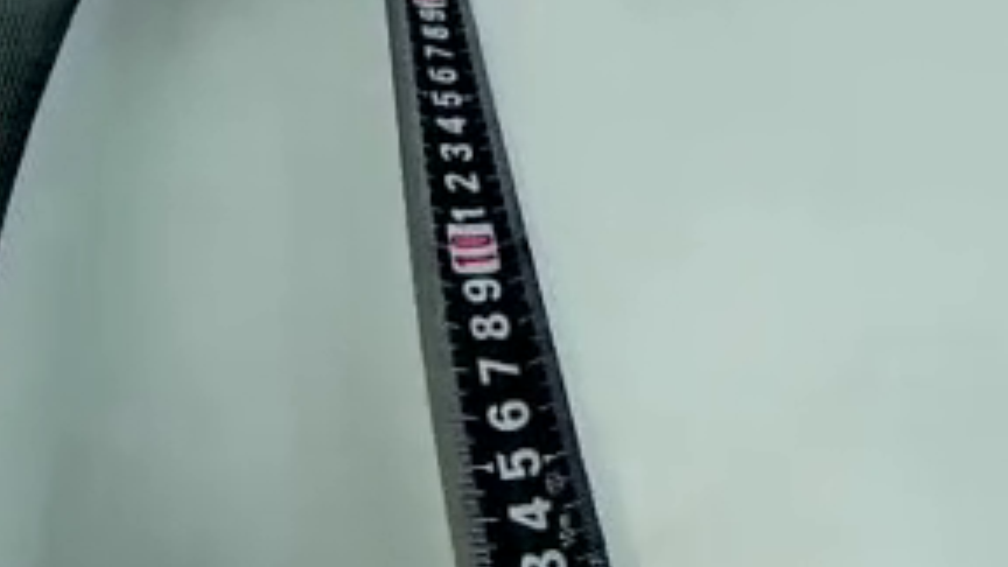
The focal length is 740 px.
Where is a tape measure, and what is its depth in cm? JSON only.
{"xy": [523, 512], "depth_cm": 13.5}
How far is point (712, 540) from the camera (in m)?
0.14
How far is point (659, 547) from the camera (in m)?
0.14
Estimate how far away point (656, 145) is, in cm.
18.7
